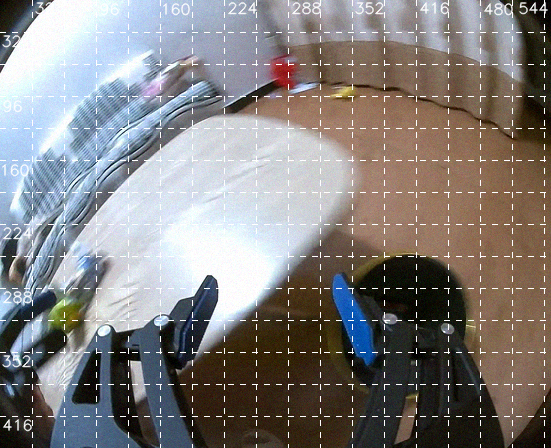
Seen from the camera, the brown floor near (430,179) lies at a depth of 66.5 cm.
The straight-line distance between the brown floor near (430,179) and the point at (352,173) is 72.1 cm.
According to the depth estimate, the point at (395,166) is 76.4 cm from the camera.
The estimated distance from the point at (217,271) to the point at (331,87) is 185.2 cm.
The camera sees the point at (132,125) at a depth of 98.6 cm.
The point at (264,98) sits 176.3 cm from the camera.
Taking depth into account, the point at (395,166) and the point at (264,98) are 152.6 cm apart.
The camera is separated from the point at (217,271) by 18.5 cm.
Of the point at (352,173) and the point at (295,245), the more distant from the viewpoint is the point at (352,173).
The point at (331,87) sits 147.7 cm from the camera.
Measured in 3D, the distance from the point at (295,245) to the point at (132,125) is 138.4 cm.
